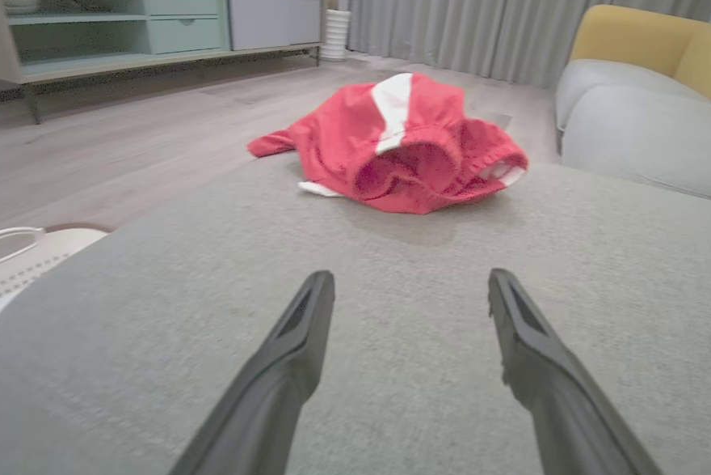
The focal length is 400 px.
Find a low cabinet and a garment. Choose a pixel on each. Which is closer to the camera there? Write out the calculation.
Low cabinet: pixel (95, 15), depth ≈ 144.5 cm
Garment: pixel (401, 145), depth ≈ 28.3 cm
Depths: 28.3 < 144.5
Answer: garment
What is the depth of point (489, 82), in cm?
337.2
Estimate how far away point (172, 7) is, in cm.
169.5
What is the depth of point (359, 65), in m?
3.19
